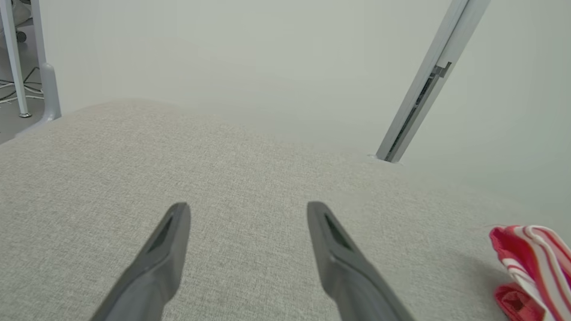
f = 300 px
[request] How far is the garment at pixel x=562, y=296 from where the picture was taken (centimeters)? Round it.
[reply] I'd say 21cm.
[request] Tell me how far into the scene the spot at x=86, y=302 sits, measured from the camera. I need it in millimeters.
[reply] Estimated at 167mm.
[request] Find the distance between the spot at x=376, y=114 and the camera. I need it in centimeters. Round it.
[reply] 76cm.
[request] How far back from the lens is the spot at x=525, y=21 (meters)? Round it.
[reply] Estimated at 0.64m.
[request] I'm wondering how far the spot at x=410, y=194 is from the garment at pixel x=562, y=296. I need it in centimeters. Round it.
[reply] About 18cm apart.
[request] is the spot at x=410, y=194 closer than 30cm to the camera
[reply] Nope.
